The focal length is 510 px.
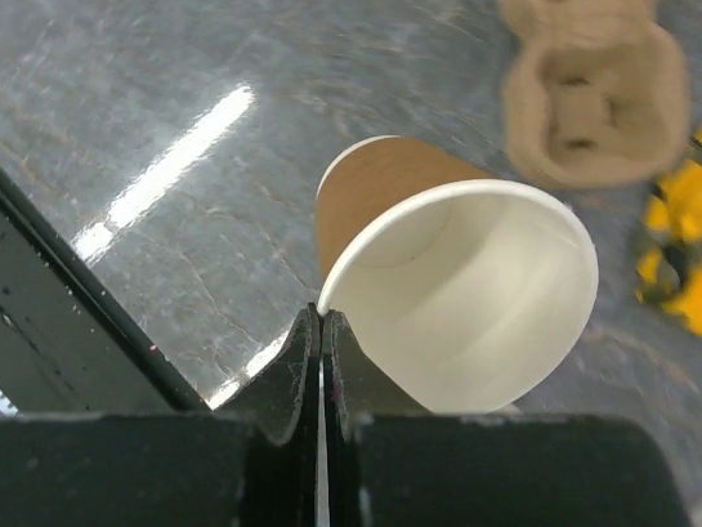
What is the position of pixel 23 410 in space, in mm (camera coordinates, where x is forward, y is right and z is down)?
(450, -301, 135)

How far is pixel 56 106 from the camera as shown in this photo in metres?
0.425

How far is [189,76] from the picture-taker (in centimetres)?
42.1

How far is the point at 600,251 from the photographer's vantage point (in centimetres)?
43.3

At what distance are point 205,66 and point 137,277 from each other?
19.3cm

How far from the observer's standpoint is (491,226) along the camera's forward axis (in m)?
0.191

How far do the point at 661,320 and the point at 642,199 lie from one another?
0.105 m

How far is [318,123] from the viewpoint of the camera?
0.424m

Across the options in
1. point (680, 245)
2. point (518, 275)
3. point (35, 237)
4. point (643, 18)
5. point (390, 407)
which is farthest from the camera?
point (35, 237)

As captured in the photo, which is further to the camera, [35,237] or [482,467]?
[35,237]

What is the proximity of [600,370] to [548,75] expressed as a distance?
0.827ft

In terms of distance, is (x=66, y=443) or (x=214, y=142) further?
(x=214, y=142)

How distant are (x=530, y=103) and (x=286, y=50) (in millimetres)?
205

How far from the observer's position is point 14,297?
0.440 metres

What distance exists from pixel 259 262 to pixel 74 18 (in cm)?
26.4

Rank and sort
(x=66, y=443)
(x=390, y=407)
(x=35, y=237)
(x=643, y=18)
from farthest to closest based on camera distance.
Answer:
1. (x=35, y=237)
2. (x=643, y=18)
3. (x=390, y=407)
4. (x=66, y=443)

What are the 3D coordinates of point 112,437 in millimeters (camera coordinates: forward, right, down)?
(33, -16, 12)

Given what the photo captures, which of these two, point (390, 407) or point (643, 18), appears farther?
point (643, 18)

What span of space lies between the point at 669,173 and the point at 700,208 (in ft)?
0.118

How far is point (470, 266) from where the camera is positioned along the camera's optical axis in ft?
0.664

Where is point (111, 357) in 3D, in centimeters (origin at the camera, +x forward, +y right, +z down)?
(44.6, -21.6, 8.5)

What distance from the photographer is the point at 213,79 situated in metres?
0.421

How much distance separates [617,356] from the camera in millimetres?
441
